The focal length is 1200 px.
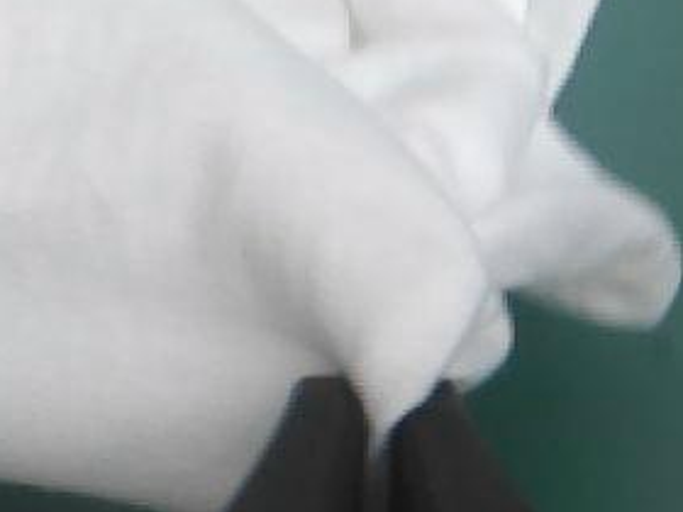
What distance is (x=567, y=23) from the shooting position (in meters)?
0.234

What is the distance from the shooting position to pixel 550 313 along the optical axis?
236 mm

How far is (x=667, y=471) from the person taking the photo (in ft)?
0.767

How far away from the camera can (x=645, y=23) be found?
234mm

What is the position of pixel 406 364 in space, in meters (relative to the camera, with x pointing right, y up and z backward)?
(0.006, -0.010, -0.115)

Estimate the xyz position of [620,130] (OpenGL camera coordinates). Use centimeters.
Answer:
(5.5, 2.5, -23.4)

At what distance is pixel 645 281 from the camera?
0.224 meters

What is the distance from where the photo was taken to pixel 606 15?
0.769 feet

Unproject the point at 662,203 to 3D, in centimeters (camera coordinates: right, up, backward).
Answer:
(6.2, 1.0, -23.4)

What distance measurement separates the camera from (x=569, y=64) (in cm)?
23.4

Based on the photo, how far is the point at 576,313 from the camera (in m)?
0.232

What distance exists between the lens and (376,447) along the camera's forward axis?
10.6 centimetres
